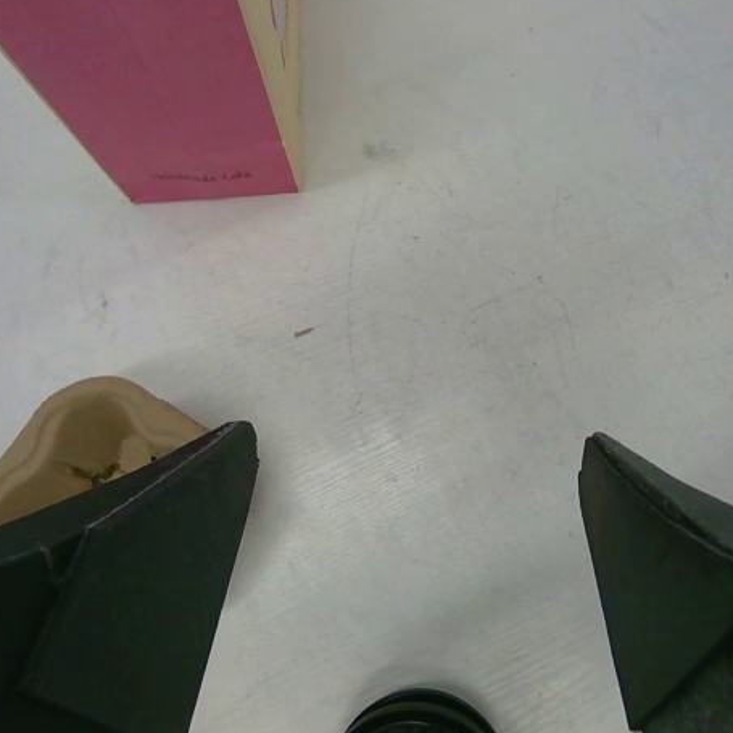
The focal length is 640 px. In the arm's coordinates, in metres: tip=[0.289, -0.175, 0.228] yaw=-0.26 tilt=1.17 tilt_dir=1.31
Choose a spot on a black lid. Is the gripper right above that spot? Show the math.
Black lid: pixel (419, 717)
Where the gripper would land: (426, 509)
Offset right in the picture ≈ -0.001 m
Offset up in the picture ≈ -0.098 m
Picture right, in the arm's axes = (cos(yaw), sin(yaw)) = (cos(-0.26), sin(-0.26)) = (0.966, -0.257)
Picture up, in the arm's axes = (-sin(yaw), cos(yaw)) = (0.257, 0.966)
Move = offset right * picture right + offset up * picture up = -0.001 * (0.966, -0.257) + (-0.098) * (0.257, 0.966) = (-0.026, -0.094) m
Goal = tip + move = (0.289, -0.175) + (-0.026, -0.094) = (0.263, -0.269) m
Distance to move = sqrt((-0.026)^2 + (-0.094)^2) = 0.098 m
Lined up (within 0.02 m)? 0.098 >= 0.02, so no
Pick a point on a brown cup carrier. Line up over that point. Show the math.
Brown cup carrier: pixel (97, 430)
Where the gripper would land: (426, 509)
Offset right in the picture ≈ -0.163 m
Offset up in the picture ≈ 0.031 m
Picture right, in the arm's axes = (cos(yaw), sin(yaw)) = (cos(-0.26), sin(-0.26)) = (0.966, -0.257)
Picture up, in the arm's axes = (-sin(yaw), cos(yaw)) = (0.257, 0.966)
Move = offset right * picture right + offset up * picture up = -0.163 * (0.966, -0.257) + 0.031 * (0.257, 0.966) = (-0.149, 0.072) m
Goal = tip + move = (0.289, -0.175) + (-0.149, 0.072) = (0.140, -0.103) m
Distance to move = sqrt((-0.149)^2 + 0.072^2) = 0.165 m
Already lined up (within 0.02 m)? 0.165 >= 0.02, so no
